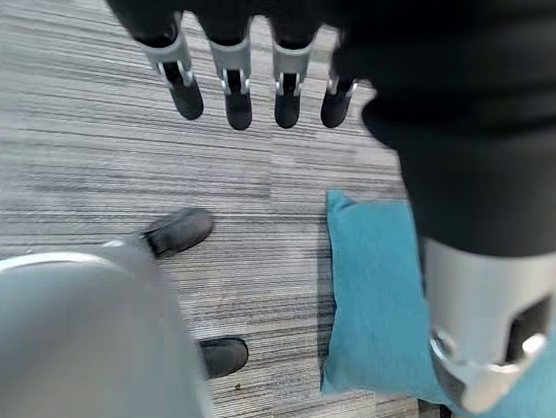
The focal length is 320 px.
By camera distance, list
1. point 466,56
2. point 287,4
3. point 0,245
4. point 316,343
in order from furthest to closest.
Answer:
point 316,343 → point 0,245 → point 287,4 → point 466,56

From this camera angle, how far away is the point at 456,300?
0.232 feet

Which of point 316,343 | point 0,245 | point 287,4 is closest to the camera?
point 287,4

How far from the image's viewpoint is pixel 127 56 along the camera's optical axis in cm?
58.0

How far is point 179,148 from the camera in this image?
1.955 ft

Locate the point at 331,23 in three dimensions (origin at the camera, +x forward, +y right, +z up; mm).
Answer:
(64, 10, 36)

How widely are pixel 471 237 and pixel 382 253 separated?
1.812 ft

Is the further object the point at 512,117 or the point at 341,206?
the point at 341,206

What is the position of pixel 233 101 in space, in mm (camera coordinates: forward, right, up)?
(174, -24, 58)

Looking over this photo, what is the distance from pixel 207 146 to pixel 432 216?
23.20 inches

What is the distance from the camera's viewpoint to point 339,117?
180mm

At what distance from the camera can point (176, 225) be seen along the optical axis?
54.8 centimetres

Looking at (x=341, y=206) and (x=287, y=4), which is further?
(x=341, y=206)

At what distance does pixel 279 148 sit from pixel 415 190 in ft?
2.036

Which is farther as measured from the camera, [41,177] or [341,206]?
[341,206]

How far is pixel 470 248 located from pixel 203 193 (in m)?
0.569

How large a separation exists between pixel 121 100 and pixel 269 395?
1.964 feet

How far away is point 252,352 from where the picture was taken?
0.581 meters

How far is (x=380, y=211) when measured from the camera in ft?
2.014

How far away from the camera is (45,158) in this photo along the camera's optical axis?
51.6 centimetres

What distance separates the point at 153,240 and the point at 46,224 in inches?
6.68

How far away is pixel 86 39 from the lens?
0.559 m

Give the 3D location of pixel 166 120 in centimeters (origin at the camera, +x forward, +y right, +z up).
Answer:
(59.3, -20.8, 16.5)
